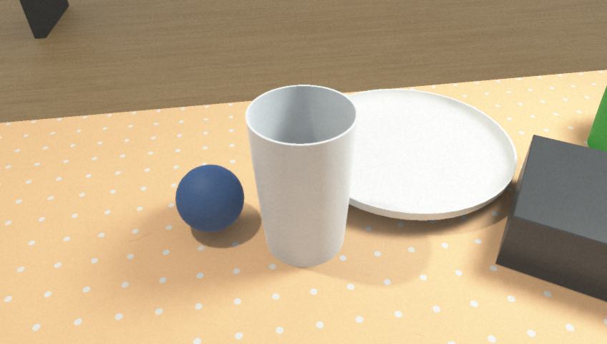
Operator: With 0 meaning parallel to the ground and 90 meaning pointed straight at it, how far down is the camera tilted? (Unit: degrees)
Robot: 39
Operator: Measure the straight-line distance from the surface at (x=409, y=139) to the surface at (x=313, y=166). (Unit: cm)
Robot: 22.1
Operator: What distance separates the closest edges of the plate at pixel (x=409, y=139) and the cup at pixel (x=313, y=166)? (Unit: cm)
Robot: 0.7
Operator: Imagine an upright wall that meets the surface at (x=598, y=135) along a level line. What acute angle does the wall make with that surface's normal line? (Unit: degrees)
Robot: 86
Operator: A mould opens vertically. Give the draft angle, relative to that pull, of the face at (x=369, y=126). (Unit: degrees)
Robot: 90
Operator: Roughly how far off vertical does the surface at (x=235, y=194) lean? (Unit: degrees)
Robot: 24
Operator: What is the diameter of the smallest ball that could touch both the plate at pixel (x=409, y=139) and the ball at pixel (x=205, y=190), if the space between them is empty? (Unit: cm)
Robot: 6.7
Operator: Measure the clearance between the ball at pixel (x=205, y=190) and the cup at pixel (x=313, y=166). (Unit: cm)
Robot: 1.8
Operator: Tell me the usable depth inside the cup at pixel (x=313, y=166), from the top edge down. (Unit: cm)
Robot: 11.7
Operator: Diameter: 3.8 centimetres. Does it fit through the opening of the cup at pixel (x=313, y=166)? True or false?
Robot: True
